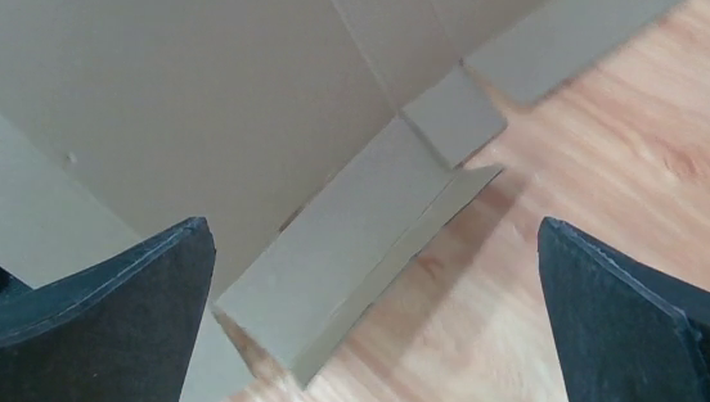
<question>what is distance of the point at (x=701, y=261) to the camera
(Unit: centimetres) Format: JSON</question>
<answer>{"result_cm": 35.0}</answer>
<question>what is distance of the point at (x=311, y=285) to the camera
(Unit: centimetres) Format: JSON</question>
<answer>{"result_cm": 37.1}</answer>
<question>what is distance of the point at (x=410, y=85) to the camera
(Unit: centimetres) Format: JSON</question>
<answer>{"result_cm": 39.1}</answer>
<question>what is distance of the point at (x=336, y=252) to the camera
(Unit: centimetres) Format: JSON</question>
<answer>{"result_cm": 37.8}</answer>
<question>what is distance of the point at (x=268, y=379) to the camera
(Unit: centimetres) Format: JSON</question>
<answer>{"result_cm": 39.5}</answer>
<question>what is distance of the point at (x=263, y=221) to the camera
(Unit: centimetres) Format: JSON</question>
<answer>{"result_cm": 36.7}</answer>
